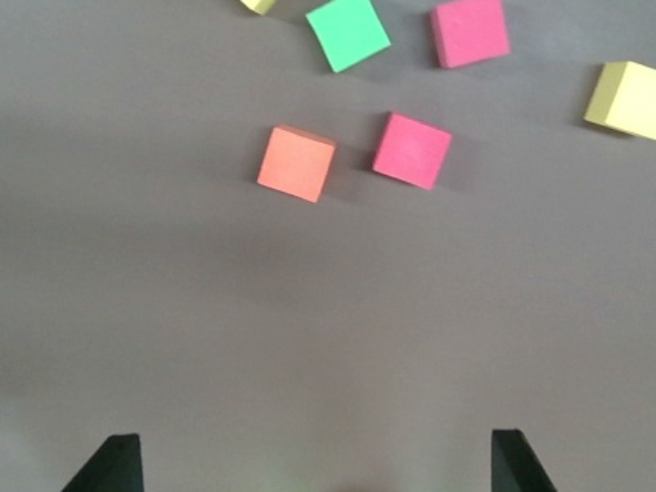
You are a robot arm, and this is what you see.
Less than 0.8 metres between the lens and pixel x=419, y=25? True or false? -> True.
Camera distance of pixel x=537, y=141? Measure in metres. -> Approx. 0.630 metres.
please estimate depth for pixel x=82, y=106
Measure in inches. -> Approx. 25.6 inches.
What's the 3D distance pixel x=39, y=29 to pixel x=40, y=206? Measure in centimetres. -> Approx. 19.2 centimetres.
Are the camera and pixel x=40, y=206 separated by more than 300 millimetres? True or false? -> True.
